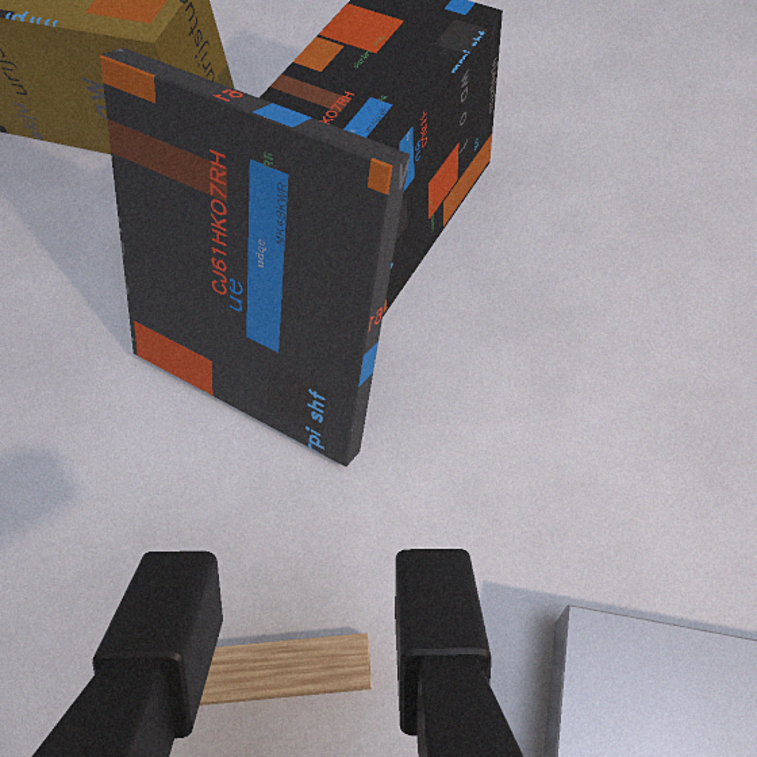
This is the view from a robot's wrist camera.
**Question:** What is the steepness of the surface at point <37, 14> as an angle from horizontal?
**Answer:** 2°.

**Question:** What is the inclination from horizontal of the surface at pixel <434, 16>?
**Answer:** 0°.

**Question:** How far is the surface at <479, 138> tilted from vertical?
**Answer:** 0°.

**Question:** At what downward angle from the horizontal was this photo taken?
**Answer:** 60°.

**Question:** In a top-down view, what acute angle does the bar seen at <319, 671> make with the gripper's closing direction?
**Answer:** 4°.

